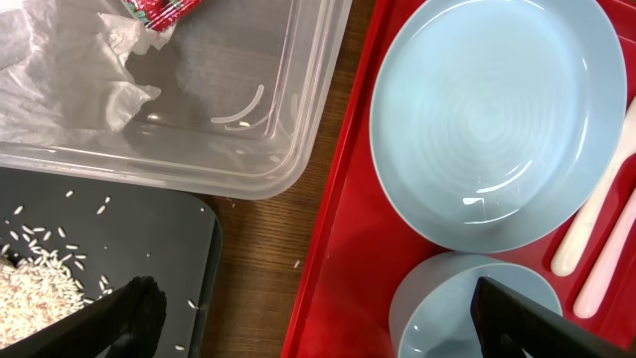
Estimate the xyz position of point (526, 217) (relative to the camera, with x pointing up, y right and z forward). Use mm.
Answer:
(-28, 158, 244)

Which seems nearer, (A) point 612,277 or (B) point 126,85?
(B) point 126,85

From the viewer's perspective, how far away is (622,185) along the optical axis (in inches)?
10.18

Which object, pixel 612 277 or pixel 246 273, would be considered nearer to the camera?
pixel 246 273

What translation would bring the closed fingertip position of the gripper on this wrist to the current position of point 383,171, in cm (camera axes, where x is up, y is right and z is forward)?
(3.9, 4.4, 12.0)

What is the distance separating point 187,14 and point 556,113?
0.26 m

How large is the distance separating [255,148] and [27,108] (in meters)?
0.12

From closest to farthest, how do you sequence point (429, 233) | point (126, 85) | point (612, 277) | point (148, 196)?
1. point (126, 85)
2. point (148, 196)
3. point (429, 233)
4. point (612, 277)

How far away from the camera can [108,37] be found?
0.586 ft

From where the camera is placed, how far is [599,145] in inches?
9.08

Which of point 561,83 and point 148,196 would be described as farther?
point 561,83

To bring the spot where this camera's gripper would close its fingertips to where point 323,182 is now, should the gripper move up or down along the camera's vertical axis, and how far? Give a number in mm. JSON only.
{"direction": "up", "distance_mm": 32}

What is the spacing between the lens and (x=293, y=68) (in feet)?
0.66

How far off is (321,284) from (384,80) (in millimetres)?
150

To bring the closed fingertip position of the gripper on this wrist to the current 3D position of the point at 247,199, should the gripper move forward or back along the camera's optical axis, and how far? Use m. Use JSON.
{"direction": "forward", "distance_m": 0.118}

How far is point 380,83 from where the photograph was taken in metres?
0.20

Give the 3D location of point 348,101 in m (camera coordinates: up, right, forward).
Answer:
(0.052, 0.019, 0.214)

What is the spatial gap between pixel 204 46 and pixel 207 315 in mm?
180

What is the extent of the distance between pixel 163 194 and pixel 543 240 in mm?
289

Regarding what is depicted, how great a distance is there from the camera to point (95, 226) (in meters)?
0.20

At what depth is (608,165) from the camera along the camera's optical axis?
22.9cm

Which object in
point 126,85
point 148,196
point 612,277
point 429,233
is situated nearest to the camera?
point 126,85

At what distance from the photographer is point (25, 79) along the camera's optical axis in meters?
0.17

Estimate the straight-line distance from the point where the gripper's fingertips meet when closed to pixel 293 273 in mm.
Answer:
144

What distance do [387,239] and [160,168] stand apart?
0.526ft

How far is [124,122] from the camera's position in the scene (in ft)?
0.58

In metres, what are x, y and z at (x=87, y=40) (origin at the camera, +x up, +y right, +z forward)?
(0.077, -0.128, 0.177)
